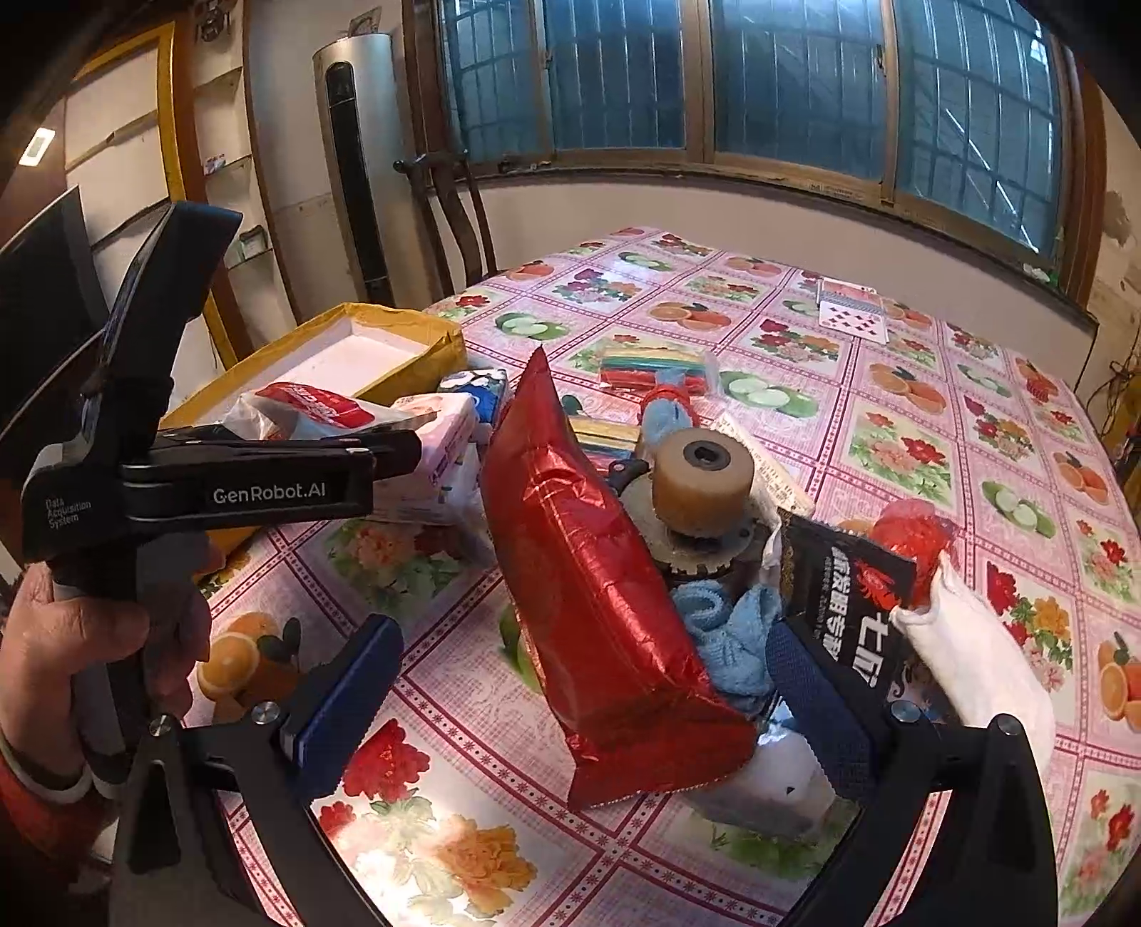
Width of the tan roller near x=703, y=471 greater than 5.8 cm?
no
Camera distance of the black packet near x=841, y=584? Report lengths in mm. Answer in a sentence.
The black packet near x=841, y=584 appears at a camera distance of 133 mm.
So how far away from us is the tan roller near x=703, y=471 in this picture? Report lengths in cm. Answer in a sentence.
Seen from the camera, the tan roller near x=703, y=471 lies at a depth of 13.1 cm.
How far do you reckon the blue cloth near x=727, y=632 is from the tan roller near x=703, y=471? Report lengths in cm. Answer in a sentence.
A straight line from the blue cloth near x=727, y=632 to the tan roller near x=703, y=471 would be 5.9 cm long.
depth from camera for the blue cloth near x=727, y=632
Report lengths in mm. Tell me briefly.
The depth of the blue cloth near x=727, y=632 is 143 mm.
